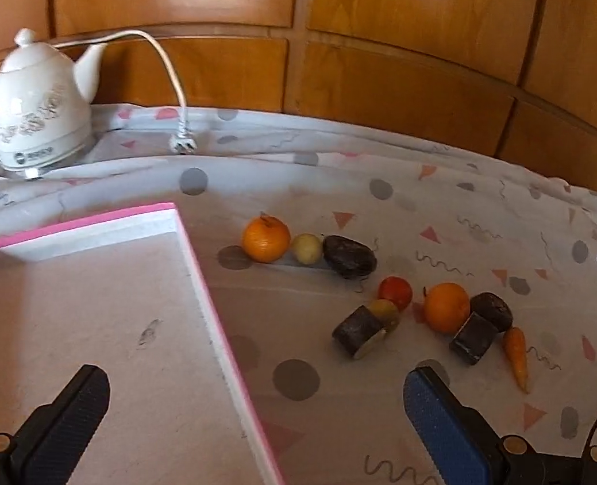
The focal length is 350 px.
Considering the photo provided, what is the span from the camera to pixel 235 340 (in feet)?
0.754

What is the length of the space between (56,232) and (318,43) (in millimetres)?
415

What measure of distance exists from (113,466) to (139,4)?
0.538m

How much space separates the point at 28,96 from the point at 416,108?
54.7cm

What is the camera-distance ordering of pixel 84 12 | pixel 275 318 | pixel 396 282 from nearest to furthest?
pixel 275 318 → pixel 396 282 → pixel 84 12

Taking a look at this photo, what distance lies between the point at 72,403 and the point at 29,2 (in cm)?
61.9

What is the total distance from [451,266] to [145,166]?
33.9 centimetres

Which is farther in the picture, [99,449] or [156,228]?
[156,228]

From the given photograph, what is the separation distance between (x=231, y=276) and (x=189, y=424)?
0.126 metres

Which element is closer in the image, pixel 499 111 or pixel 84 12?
pixel 84 12

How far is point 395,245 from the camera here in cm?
35.3

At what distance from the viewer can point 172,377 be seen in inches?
7.76

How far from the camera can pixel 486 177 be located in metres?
0.451

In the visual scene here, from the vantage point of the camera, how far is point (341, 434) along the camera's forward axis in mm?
190

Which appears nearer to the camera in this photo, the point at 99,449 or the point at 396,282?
the point at 99,449

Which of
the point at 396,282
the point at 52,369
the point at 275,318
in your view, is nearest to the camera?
the point at 52,369

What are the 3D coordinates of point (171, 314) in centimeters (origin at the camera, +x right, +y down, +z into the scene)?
(-8.9, 5.1, 23.4)

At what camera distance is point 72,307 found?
221 millimetres

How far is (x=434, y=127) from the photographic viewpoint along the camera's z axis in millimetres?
532

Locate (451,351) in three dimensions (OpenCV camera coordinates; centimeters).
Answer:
(12.5, 8.4, 25.5)

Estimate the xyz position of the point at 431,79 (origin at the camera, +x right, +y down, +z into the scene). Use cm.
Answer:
(21.1, -25.3, 48.1)

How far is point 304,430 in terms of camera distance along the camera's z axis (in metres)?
0.188

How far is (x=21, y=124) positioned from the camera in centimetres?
31.3
